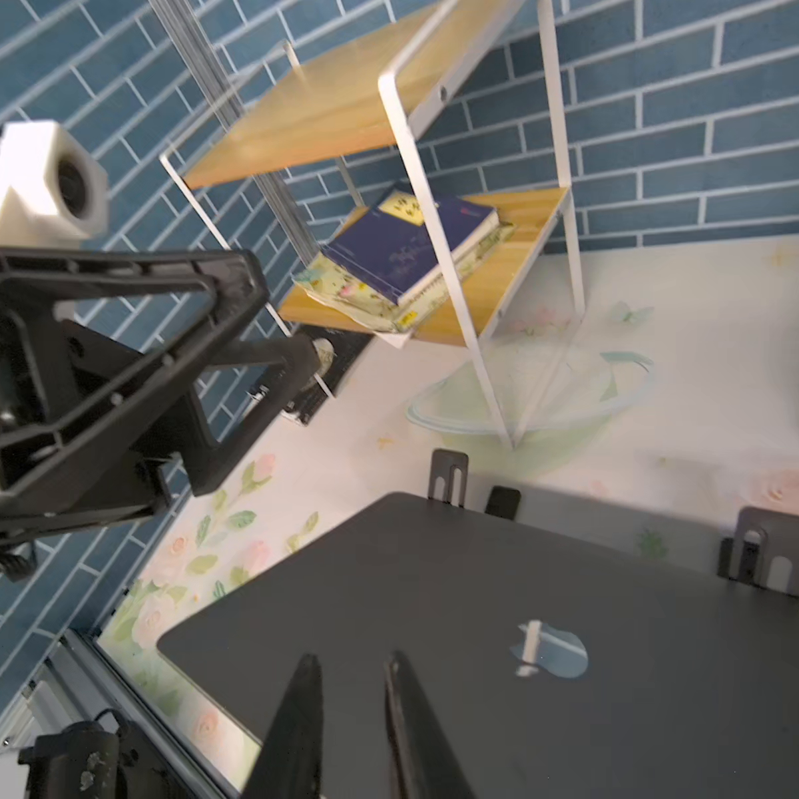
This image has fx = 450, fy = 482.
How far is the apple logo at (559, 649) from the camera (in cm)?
20.1
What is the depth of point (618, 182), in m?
0.55
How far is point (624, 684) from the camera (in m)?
0.18
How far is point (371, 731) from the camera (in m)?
0.17
